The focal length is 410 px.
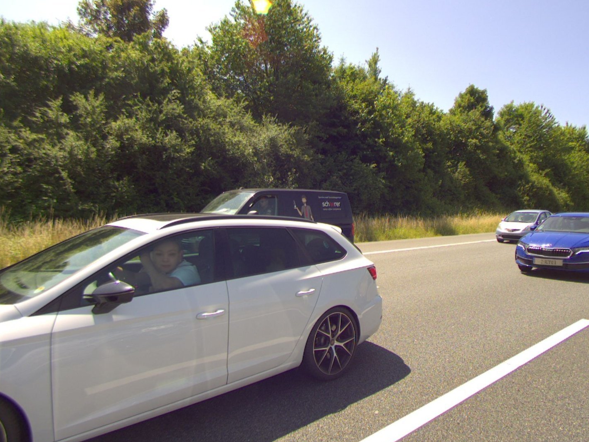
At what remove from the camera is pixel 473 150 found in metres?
38.1

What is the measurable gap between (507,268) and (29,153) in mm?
15463

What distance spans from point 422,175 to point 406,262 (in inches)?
850

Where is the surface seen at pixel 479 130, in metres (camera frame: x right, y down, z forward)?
(17.64, -8.24, 38.55)

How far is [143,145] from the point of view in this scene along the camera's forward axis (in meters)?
16.0

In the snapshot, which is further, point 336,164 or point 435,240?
point 336,164

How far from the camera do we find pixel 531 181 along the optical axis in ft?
137

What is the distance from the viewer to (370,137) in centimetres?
2620

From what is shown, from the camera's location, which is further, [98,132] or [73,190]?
[98,132]

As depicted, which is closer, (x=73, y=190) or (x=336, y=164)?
(x=73, y=190)

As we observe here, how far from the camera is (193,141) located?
18096 millimetres

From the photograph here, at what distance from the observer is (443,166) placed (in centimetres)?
3408

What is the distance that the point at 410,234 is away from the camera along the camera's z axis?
21206 mm

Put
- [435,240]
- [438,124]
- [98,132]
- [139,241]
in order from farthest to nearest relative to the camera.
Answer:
[438,124]
[435,240]
[98,132]
[139,241]

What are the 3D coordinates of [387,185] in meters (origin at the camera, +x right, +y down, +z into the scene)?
(6.21, -2.29, 27.35)

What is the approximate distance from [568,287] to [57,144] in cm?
1575

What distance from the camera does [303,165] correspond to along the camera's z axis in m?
20.9

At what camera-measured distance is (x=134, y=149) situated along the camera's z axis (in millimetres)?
15708

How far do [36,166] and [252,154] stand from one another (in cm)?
848

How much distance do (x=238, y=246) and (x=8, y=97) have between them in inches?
708

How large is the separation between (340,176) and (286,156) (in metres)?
5.09

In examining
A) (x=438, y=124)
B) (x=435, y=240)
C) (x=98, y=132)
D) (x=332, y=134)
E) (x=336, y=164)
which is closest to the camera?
(x=98, y=132)

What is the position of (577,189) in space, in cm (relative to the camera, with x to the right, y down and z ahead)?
(3442, -365, 4910)
